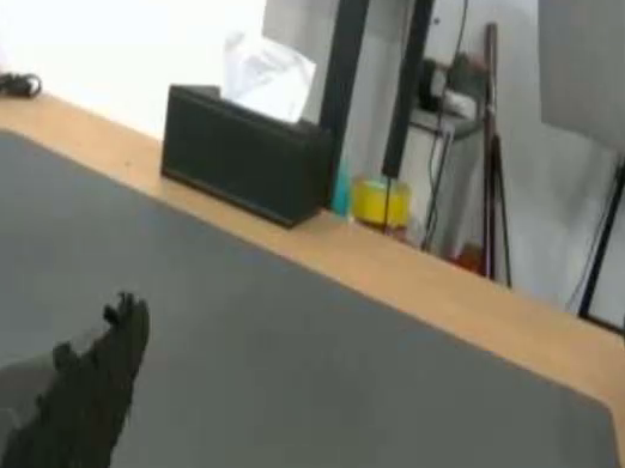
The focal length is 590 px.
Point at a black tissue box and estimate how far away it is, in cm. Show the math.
Location: (266, 164)
Endpoints: (165, 125), (329, 186)
Size in pixels = sqrt((329 - 165)^2 + (186 - 125)^2) = 175 px
Physical size: about 24.1 cm
Depth = focal length * physical size / size in pixels = 590 * 24.1 / 175 = 81.3 cm
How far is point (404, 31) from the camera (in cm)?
150.3
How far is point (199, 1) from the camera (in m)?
0.92
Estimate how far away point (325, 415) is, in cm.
43.4
